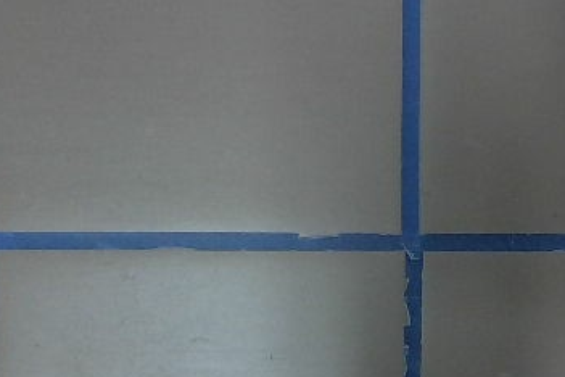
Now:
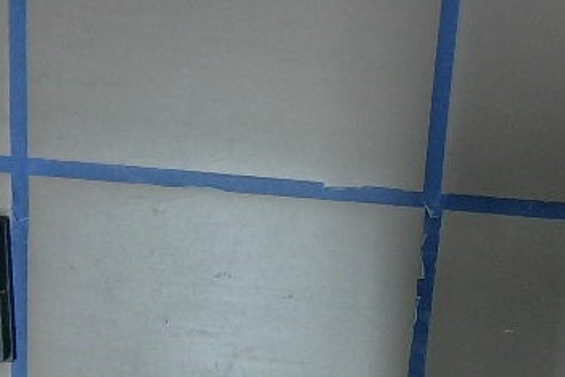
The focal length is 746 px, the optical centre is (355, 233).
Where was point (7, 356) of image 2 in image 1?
out of view
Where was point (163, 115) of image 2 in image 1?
[129, 177]
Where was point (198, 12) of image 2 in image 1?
[161, 72]
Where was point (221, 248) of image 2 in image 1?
[195, 311]
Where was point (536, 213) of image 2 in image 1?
[519, 247]
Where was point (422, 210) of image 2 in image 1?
[402, 253]
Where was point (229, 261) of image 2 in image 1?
[204, 325]
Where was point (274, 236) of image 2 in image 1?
[250, 293]
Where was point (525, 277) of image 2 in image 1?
[516, 316]
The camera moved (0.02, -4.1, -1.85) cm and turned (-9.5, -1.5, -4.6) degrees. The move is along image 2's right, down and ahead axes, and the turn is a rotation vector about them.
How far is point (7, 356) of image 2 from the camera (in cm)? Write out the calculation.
In image 1: out of view, so can't triangulate
Depth ≈ 44.6 cm
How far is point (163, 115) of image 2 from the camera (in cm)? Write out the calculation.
In image 1: (129, 177)
Lens distortion: small
Without the rotation = (129, 177) rotated by (9.5, 1.5, 4.6) degrees = (154, 33)
Parallax in y = 33 − 115 = -82 px
Pixels from centre = 33 − 233 = -200 px
Depth = (focal length × move down − pixels from centre × move ahead) ÷ parallax = (746 × (-4.1) − (-200) × (-1.85)) ÷ (-82) = (-3058.6 − 370) ÷ (-82) = -3428.6 ÷ (-82) = 41.8 cm
